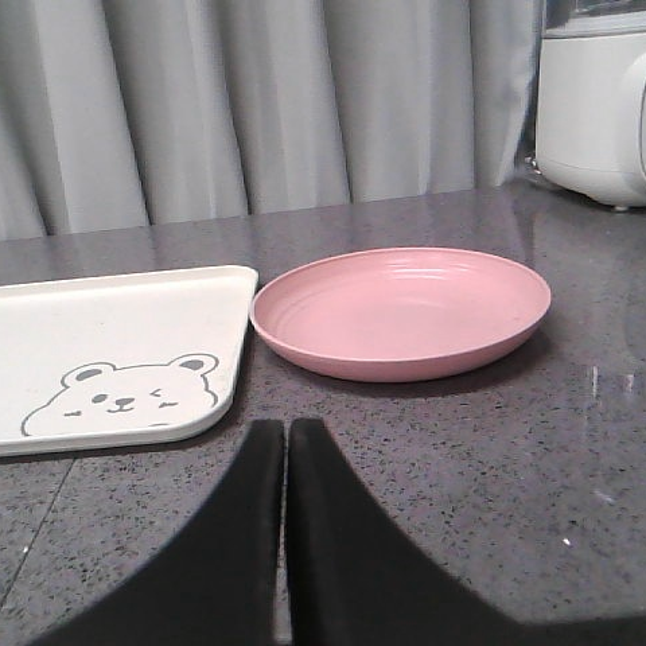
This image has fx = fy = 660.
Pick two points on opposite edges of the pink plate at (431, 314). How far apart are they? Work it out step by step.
Actual span ~ 18.7 cm
Edges: (250, 314), (543, 314)
Apparent span = 543 - 250 = 293 px
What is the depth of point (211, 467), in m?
0.34
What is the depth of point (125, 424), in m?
0.38
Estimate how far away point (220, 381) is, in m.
0.42
